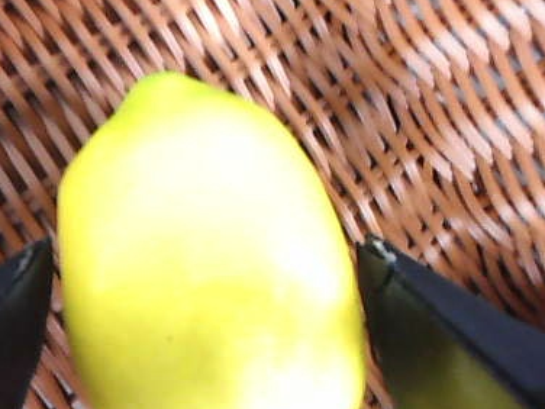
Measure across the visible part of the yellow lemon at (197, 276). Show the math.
Physical span ~ 5.3 cm
Edges: (61, 289), (352, 262)
Span in pixels = sqrt((352 - 61)**2 + (289 - 262)**2) = 292 px
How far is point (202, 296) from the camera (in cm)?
10.9
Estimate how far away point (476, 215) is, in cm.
16.0
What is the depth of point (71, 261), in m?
0.12
